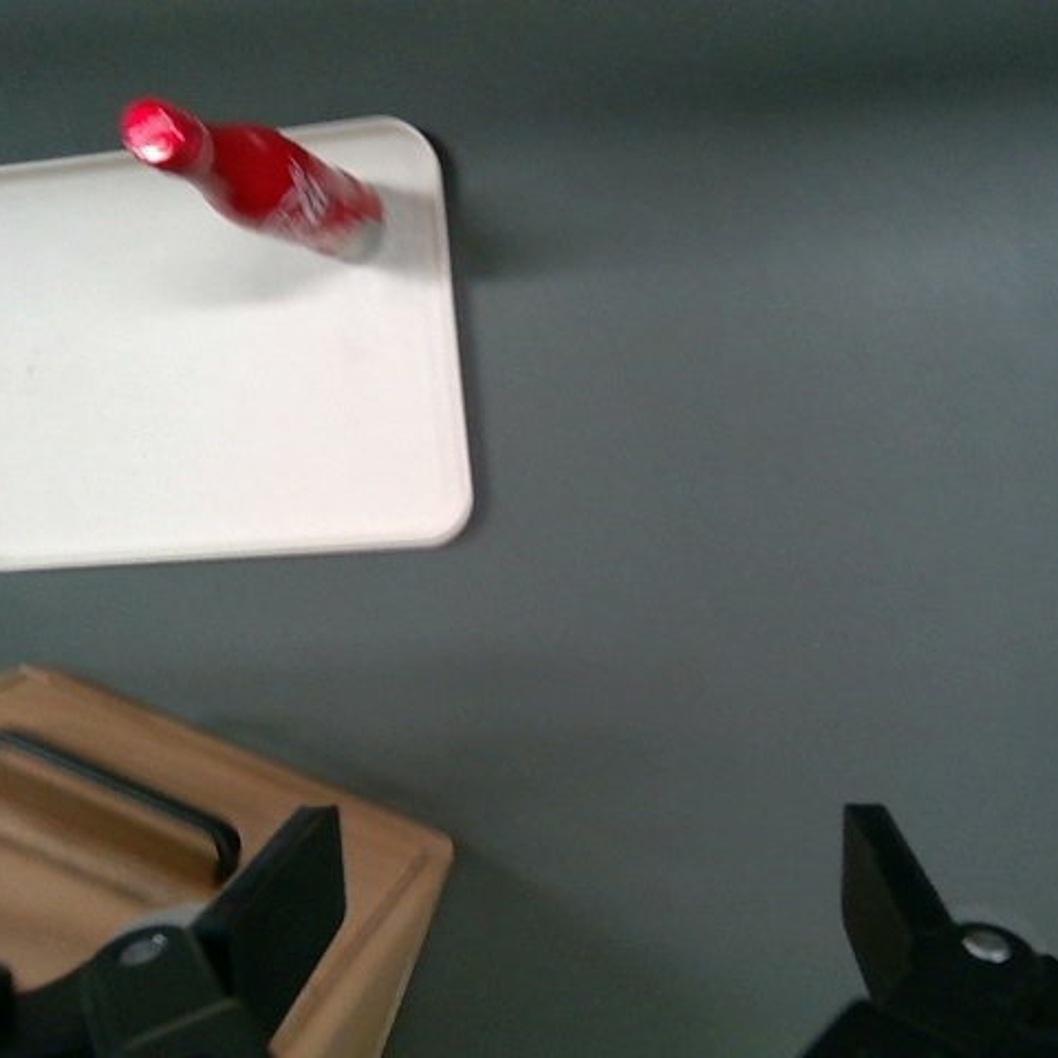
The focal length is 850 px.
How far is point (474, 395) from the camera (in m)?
0.545
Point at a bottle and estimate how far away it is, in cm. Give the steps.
Location: (252, 170)
Edge pixels: (226, 214), (276, 131)
Apparent span = √((276 - 226)² + (214 - 131)²) = 97 px
True span ≈ 5.1 cm
Depth = focal length × true span / apparent span = 850 × 5.1 / 97 = 44.7 cm
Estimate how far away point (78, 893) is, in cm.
39.5
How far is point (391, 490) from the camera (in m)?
0.558
